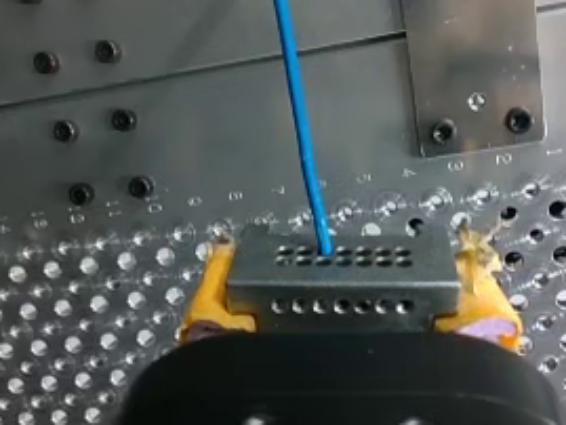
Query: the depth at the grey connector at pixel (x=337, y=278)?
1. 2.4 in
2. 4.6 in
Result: 2
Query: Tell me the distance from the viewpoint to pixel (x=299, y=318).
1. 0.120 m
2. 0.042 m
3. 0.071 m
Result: 1
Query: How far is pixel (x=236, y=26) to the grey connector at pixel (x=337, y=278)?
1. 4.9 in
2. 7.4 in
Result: 2
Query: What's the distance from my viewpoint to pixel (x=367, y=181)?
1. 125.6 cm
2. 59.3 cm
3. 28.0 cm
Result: 3
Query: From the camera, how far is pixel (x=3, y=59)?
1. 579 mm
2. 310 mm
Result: 2
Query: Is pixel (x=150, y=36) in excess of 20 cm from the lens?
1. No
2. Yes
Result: 2
